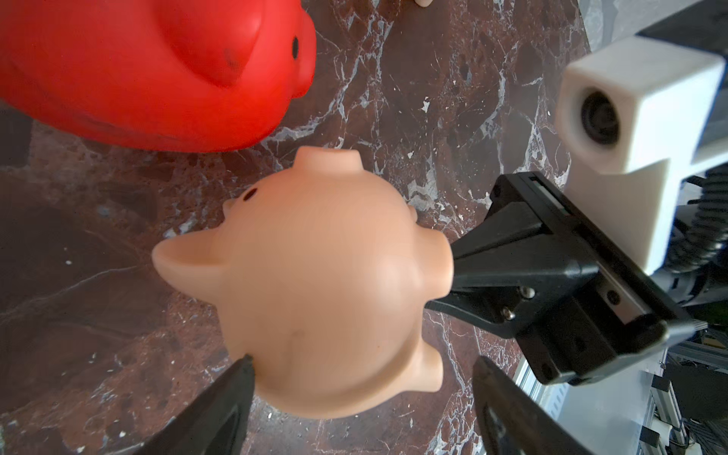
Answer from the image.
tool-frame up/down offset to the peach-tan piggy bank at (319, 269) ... 1.5 inches up
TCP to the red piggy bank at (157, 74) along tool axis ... 0.9 inches
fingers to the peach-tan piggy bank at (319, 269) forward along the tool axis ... 0.3 inches
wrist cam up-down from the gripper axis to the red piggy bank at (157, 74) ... 3.6 inches up
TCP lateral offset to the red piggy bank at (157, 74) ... 2.4 inches left
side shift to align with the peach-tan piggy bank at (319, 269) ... 0.6 inches left
